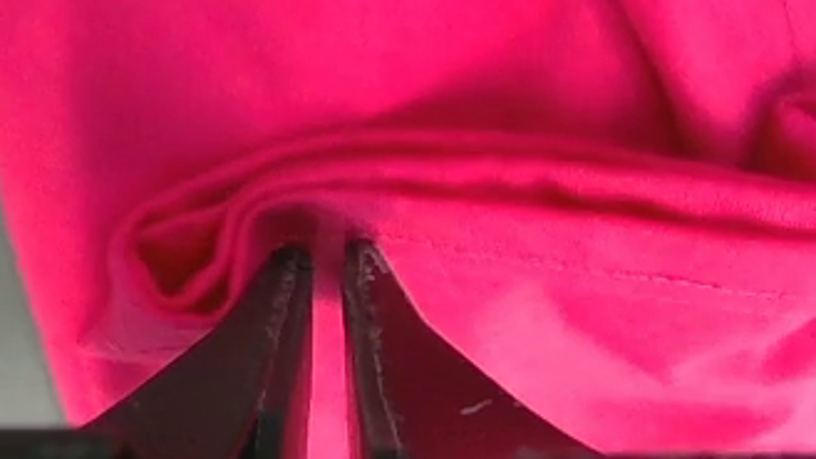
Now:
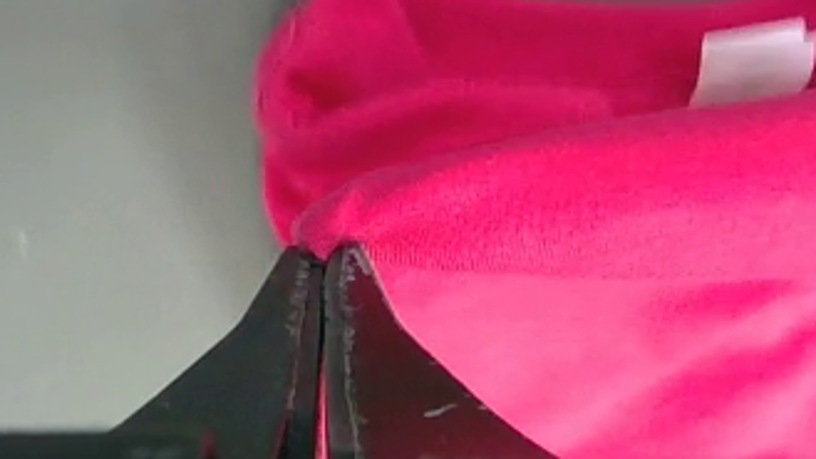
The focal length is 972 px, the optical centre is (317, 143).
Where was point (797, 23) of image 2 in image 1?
out of view
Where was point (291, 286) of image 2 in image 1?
on the gripper
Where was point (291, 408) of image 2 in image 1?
on the gripper
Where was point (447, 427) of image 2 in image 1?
on the gripper
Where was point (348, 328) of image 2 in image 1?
on the gripper
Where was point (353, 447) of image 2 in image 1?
on the gripper
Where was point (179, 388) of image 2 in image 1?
on the gripper
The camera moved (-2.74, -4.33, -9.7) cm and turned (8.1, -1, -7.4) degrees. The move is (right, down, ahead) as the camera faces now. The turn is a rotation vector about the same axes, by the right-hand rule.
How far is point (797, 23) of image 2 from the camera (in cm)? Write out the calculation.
In image 1: out of view, so can't triangulate
Estimated depth ≈ 21.5 cm
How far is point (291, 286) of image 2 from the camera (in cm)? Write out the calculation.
In image 1: it moves with the camera, so can't triangulate
Estimated depth ≈ 12.7 cm
